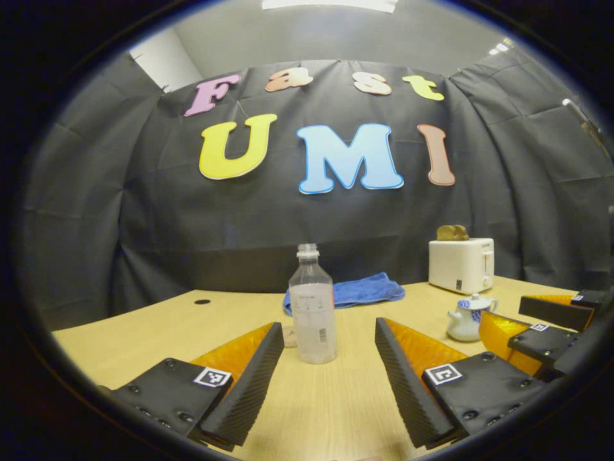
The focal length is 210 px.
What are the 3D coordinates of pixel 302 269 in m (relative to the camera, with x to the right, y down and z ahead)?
(-0.007, 0.061, 0.278)

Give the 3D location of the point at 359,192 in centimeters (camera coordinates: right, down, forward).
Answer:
(17.8, -15.0, 67.5)

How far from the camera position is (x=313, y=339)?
0.859 ft

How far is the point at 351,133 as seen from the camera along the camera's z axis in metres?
0.693

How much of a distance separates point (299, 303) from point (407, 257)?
1.780ft

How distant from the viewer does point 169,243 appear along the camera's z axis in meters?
0.733

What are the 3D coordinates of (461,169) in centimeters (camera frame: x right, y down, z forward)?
(66.0, -30.6, 66.3)

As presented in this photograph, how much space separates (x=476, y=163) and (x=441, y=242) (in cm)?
55.3

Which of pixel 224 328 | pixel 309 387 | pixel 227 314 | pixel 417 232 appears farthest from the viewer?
pixel 417 232

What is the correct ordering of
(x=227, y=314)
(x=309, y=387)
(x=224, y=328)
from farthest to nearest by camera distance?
1. (x=227, y=314)
2. (x=224, y=328)
3. (x=309, y=387)

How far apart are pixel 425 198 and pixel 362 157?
0.288 m

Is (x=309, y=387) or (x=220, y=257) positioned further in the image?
(x=220, y=257)

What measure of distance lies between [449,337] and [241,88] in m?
1.303

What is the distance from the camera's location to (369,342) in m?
0.303

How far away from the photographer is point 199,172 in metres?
0.739

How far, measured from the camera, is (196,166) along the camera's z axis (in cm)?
74.2

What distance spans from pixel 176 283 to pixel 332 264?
69.3 cm

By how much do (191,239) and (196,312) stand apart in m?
0.351

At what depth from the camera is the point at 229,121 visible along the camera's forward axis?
74.7 cm

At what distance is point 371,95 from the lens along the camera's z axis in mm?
703

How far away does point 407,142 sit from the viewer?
67.6 cm

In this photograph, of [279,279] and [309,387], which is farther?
[279,279]

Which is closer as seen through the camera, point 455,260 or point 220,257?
point 455,260
